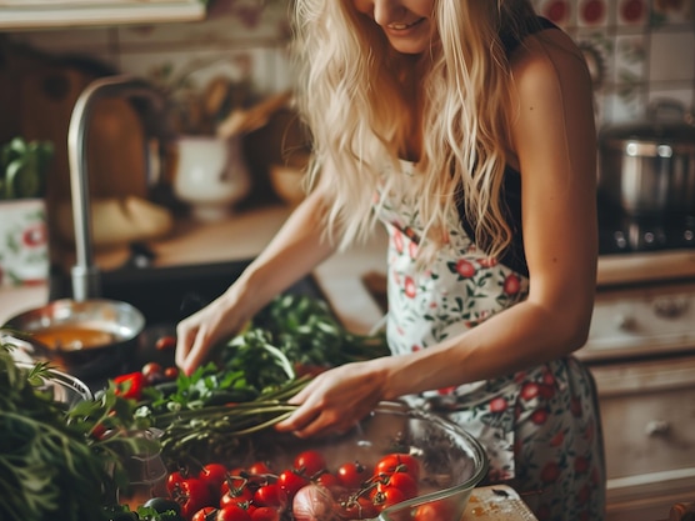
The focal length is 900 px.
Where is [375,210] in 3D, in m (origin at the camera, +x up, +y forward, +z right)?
(0.07, 1.24, 0.04)

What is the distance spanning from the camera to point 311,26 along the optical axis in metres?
1.20

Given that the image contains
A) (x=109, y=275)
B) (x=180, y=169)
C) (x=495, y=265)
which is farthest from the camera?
(x=180, y=169)

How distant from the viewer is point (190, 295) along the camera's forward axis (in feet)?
5.60

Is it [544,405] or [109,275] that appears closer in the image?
[544,405]

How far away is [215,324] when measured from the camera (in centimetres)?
130

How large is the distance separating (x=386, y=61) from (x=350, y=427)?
484 millimetres

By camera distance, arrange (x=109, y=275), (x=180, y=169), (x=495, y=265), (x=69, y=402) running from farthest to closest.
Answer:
(x=180, y=169), (x=109, y=275), (x=495, y=265), (x=69, y=402)

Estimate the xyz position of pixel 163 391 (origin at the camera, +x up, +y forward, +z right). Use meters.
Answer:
(-0.17, 1.14, -0.23)

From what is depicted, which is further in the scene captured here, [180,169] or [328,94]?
[180,169]

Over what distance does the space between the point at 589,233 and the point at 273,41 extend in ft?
4.75

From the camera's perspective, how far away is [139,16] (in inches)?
70.3

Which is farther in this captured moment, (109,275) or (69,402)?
(109,275)

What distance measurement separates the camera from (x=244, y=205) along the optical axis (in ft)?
7.66

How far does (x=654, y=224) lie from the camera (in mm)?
2140

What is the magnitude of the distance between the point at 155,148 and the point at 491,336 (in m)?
1.39

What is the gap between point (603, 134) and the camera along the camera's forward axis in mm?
2370

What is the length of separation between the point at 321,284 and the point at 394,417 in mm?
795

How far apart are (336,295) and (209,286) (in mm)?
281

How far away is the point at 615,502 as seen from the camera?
2.00m

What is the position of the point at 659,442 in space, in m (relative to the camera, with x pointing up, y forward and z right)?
(-0.40, 2.00, 0.69)

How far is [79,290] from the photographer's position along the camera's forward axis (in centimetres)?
159

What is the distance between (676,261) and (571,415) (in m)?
0.86
